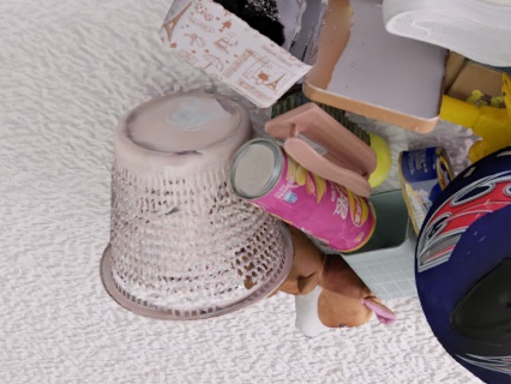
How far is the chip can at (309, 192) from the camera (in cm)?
122.1
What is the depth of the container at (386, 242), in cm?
134.6
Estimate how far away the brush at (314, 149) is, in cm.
116.8
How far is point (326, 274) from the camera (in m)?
1.327
